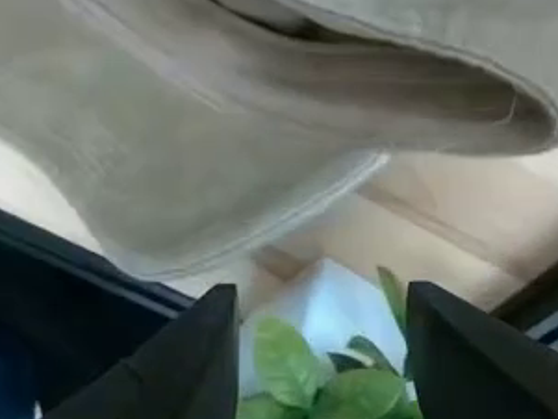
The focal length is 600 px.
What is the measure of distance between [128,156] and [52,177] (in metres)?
0.04

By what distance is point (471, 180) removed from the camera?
0.716ft

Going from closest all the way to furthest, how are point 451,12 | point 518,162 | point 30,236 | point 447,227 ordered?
point 451,12, point 518,162, point 447,227, point 30,236

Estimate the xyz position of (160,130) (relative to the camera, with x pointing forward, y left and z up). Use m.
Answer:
(0.209, 0.041, 0.027)

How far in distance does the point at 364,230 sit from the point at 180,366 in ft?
0.58

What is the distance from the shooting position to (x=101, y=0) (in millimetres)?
183

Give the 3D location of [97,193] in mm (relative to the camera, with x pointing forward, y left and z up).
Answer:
(230, 69, 6)

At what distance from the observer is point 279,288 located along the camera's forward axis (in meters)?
0.27

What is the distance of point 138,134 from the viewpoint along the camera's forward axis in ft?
0.70

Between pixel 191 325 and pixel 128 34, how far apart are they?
130mm

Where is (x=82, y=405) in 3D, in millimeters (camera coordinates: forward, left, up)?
(64, 21, -21)

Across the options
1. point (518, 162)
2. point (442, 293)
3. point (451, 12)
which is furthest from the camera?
point (518, 162)

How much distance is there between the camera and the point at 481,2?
131 millimetres

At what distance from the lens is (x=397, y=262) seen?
25.2cm

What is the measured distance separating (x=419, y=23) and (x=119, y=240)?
143 millimetres

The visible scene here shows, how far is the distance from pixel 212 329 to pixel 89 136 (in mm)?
156

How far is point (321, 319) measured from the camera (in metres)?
0.22

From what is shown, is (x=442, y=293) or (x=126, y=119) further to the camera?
(x=126, y=119)

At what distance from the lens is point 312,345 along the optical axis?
8.52 inches

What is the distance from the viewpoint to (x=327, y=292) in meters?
0.24

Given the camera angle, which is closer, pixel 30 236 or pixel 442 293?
pixel 442 293

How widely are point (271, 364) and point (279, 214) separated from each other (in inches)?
2.24

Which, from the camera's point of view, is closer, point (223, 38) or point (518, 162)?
point (223, 38)
